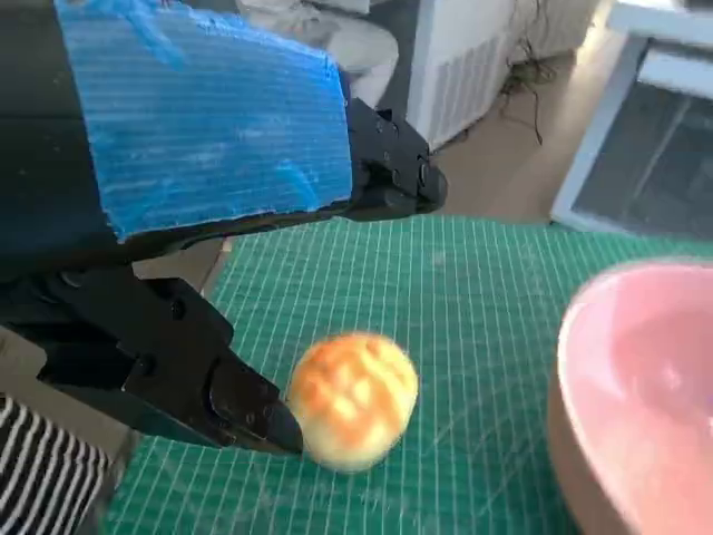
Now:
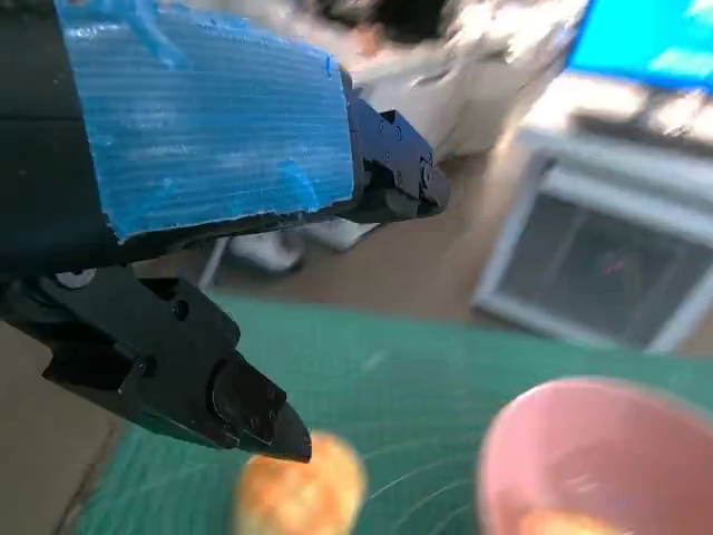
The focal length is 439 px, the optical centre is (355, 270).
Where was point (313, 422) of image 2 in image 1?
[381, 317]
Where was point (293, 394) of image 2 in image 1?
[360, 290]
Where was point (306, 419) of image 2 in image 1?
[374, 314]
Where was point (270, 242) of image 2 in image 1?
hidden
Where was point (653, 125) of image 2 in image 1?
out of view
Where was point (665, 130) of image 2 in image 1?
out of view
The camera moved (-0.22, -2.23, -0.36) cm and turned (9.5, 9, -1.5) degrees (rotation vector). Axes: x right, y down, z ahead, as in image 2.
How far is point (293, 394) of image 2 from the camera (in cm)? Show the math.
Same point in image 1: (360, 290)
Lens distortion: small
Corrected for the turn = (360, 290) rotated by (-9.5, -9, 1.5) degrees = (288, 364)
Disparity in y = 364 - 394 = -30 px
Pixels from centre = 364 - 270 = 94 px
Depth = (focal length · move down - pixels from centre · move ahead) / disparity = (439 · (-2.23) - 94 · (-0.36)) / (-30) = (-978.97 - (-33.84)) / (-30) = -945.13 / (-30) = 31.5 cm
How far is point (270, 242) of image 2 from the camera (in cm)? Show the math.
Same point in image 1: hidden, so can't triangulate
Depth ≈ 141.9 cm
